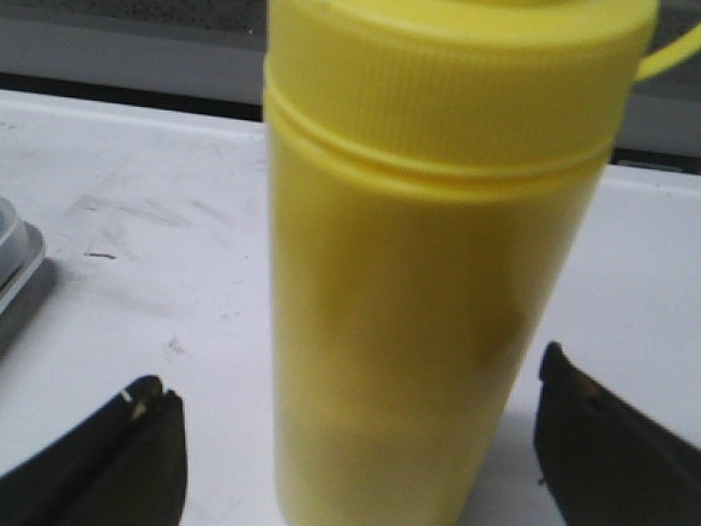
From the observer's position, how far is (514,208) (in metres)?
0.095

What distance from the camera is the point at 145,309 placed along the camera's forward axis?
0.252 meters

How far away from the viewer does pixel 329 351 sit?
12.2 centimetres

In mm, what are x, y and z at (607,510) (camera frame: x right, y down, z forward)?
(38, 36, 89)

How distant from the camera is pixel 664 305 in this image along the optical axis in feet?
0.910

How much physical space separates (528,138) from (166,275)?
0.700 ft

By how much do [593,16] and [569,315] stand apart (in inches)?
7.91

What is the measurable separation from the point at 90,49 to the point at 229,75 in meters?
0.085

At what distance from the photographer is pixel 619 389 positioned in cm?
24.0

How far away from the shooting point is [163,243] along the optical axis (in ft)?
0.932

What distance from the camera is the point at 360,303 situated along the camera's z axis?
110 millimetres

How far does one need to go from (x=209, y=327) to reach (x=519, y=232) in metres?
0.175

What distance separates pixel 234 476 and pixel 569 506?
0.424 ft

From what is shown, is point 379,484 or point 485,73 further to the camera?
point 379,484

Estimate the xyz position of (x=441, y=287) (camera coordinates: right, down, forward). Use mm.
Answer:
(16, 4, 104)

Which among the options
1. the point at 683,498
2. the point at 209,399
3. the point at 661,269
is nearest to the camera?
the point at 683,498

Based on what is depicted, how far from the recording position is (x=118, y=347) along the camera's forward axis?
0.237 m

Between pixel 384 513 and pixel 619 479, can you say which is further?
pixel 384 513

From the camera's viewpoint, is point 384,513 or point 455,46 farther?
point 384,513

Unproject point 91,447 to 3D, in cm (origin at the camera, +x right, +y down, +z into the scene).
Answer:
(-3.7, 2.6, 8.5)

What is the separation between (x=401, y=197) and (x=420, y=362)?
40 millimetres

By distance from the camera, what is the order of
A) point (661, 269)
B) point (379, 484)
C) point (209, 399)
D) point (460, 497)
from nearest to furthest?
point (379, 484)
point (460, 497)
point (209, 399)
point (661, 269)

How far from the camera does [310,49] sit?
0.288 feet
